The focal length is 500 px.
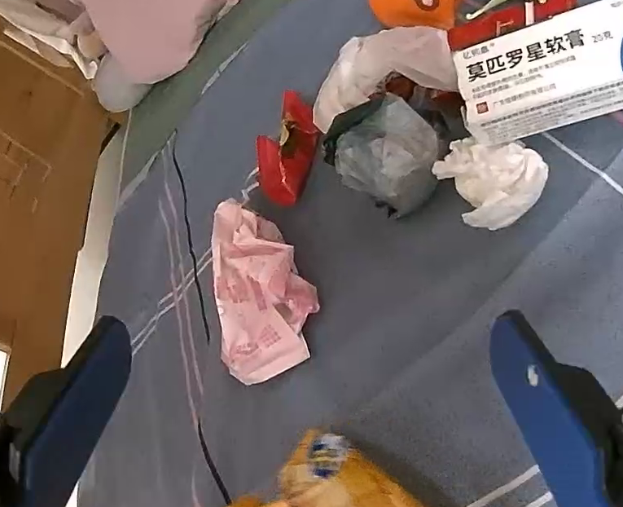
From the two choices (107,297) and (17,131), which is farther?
(17,131)

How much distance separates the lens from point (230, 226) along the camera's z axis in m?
0.335

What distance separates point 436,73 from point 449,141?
0.124 ft

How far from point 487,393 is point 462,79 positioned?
0.481 ft

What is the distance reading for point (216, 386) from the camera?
361 millimetres

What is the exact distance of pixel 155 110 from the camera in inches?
31.49

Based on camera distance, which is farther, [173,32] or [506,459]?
[173,32]

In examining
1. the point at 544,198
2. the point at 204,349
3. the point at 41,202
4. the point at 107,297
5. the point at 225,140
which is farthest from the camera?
the point at 41,202

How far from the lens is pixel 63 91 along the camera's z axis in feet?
2.920

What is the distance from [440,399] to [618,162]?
0.138 m

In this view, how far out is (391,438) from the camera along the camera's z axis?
0.778 ft

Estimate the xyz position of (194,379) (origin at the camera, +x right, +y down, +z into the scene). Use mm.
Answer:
(-93, 102, 386)

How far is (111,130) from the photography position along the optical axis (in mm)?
927

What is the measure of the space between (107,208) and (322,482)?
2.281 ft

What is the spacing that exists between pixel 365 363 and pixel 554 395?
0.630 ft

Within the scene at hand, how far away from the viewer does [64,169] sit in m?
0.775

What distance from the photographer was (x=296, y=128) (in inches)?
14.29

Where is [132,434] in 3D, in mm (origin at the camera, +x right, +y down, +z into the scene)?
(-165, 173, 426)

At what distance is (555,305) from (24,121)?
0.860m

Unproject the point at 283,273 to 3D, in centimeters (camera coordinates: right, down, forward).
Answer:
(-1.7, 1.2, 30.3)

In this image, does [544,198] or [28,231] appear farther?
[28,231]

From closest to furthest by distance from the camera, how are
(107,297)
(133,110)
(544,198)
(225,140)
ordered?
1. (544,198)
2. (225,140)
3. (107,297)
4. (133,110)

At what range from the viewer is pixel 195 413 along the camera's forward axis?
36.7 cm
